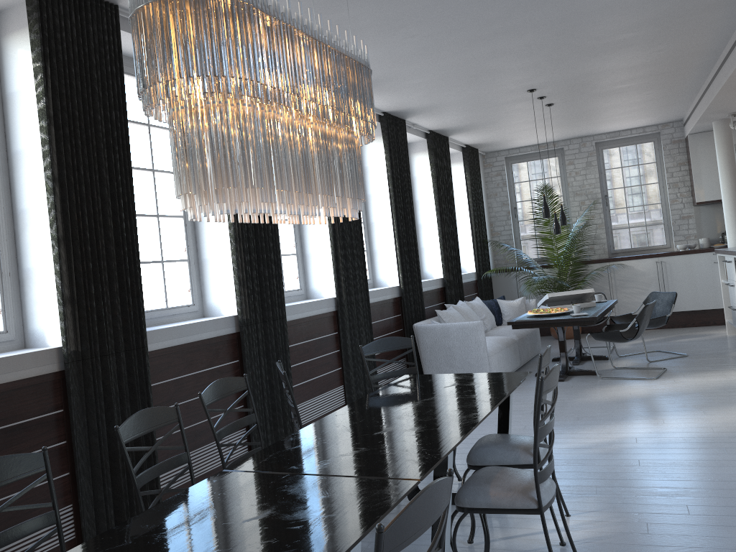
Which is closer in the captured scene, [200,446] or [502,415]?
[502,415]

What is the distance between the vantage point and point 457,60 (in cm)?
596

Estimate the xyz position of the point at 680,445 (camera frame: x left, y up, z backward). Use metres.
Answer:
(-2.17, -1.36, -4.43)

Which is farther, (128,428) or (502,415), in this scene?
(502,415)

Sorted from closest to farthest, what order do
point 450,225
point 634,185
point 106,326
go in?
1. point 106,326
2. point 450,225
3. point 634,185

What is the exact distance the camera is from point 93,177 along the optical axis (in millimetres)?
3760

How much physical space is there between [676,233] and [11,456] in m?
10.4

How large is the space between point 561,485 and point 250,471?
2221 millimetres

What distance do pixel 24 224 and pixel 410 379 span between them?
255 centimetres

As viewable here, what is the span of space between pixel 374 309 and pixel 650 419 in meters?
2.99

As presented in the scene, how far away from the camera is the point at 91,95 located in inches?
151

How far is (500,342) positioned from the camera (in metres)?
7.52

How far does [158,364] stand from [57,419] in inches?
30.8

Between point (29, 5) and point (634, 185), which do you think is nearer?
point (29, 5)

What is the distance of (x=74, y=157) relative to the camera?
366cm

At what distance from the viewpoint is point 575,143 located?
11.0 metres

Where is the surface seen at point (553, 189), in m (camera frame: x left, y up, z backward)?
(-3.13, 1.03, -10.74)

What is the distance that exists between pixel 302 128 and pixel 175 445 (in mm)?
2757

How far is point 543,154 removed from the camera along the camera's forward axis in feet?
37.0

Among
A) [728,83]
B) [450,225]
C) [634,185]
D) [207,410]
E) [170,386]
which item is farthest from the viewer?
[634,185]

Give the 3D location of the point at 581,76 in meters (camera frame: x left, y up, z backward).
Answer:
(-2.36, 1.92, -7.02)

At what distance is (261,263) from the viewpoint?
5166 mm

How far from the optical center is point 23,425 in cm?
331
